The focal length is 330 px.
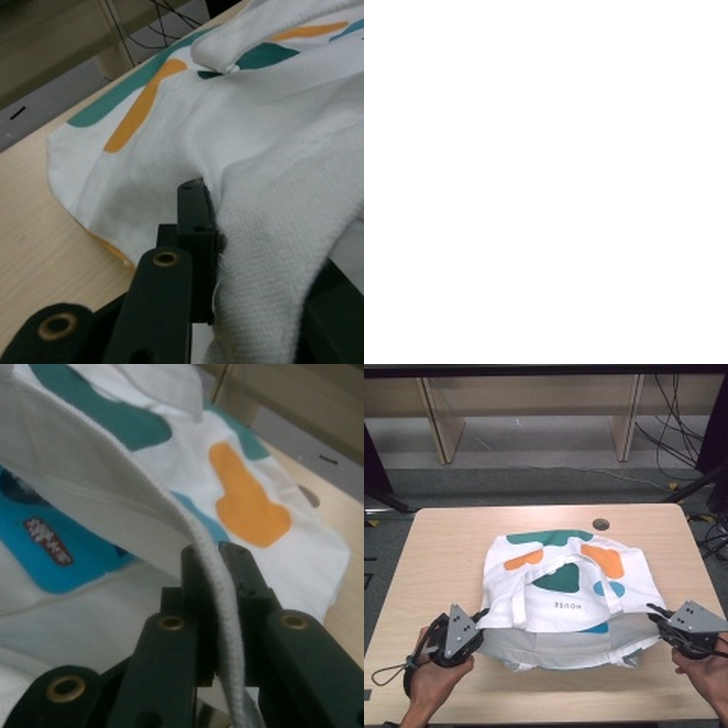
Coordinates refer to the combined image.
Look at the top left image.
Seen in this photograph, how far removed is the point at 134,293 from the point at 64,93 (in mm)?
2567

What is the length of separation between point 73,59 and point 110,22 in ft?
0.857

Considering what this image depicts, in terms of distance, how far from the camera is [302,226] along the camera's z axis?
6.8cm

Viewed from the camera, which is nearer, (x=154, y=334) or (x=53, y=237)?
(x=154, y=334)

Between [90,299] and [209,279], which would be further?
[90,299]

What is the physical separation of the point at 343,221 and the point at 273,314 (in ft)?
0.076

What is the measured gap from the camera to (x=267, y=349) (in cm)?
6.3

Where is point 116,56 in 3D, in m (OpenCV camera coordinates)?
(-0.373, -0.709, 1.869)

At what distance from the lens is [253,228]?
0.077 meters

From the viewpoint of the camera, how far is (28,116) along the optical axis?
228.8 centimetres

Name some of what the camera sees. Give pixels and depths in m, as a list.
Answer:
- woven white cloth (269, 250): 0.070 m

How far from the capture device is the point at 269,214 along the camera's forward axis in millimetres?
76

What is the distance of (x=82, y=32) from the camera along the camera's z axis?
158.4cm

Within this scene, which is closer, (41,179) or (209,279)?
(209,279)

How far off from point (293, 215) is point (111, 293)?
0.694 ft

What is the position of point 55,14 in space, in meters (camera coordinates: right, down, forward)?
(-0.564, -0.748, 1.471)

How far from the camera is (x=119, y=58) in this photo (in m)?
1.871

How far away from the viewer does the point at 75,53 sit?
5.291ft
